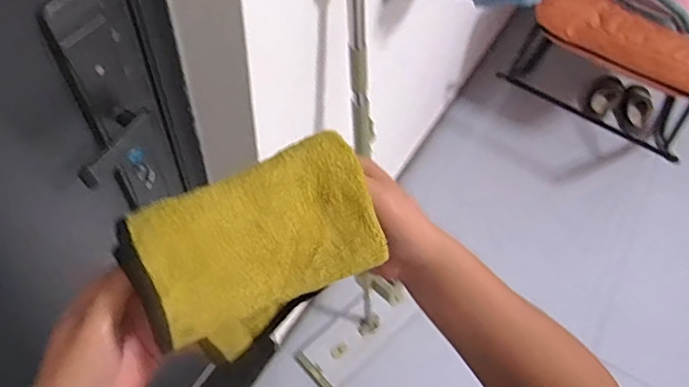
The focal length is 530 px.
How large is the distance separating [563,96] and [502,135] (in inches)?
13.59

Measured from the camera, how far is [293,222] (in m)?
0.324

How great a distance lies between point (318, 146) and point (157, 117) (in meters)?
0.520

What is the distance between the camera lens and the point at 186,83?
79.1 centimetres

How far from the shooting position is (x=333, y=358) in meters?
1.565

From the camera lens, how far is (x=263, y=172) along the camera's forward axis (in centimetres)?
32.5

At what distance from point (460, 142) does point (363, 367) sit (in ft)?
3.406

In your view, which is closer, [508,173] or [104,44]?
[104,44]

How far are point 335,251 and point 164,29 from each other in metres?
0.503

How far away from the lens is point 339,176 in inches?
13.10

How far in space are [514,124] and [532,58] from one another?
292 mm

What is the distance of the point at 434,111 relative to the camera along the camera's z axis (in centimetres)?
200.5

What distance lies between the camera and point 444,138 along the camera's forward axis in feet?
7.072

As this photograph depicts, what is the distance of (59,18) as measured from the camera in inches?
21.68

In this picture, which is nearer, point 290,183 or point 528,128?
point 290,183

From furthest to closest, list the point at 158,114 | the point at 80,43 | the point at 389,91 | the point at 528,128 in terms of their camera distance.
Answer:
the point at 528,128, the point at 389,91, the point at 158,114, the point at 80,43

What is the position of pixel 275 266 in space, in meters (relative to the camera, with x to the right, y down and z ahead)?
(-0.041, 0.044, 0.320)

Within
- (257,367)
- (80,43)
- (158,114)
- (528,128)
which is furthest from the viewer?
(528,128)

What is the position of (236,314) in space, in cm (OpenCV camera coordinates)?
(-6.3, 7.0, 31.0)

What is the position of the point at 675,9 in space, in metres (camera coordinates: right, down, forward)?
(1.077, -0.600, 1.737)

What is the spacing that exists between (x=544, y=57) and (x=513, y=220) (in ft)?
2.269

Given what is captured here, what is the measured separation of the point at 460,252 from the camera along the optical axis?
39.4 centimetres
